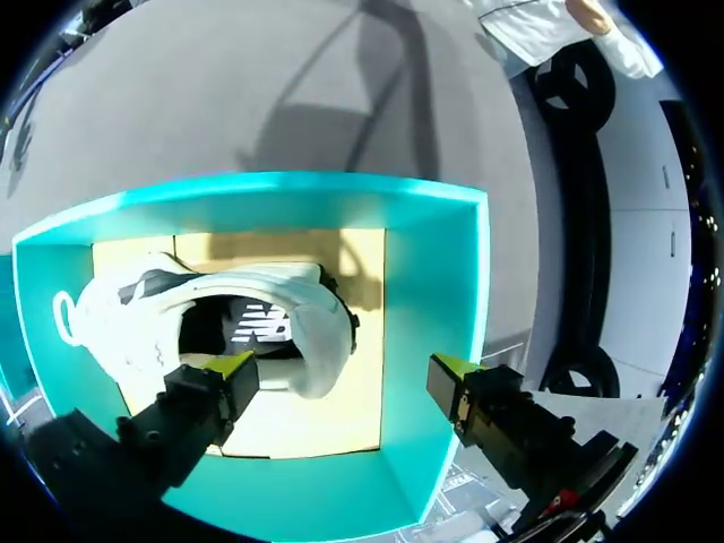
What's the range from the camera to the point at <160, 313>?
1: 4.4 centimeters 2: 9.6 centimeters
2
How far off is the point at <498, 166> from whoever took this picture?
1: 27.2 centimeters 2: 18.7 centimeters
1
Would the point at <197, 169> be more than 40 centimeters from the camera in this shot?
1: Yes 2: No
2
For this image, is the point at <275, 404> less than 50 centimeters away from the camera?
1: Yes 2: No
1
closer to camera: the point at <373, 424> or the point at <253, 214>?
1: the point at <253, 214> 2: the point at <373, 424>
1
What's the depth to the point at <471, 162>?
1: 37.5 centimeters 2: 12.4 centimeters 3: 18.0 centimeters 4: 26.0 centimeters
4
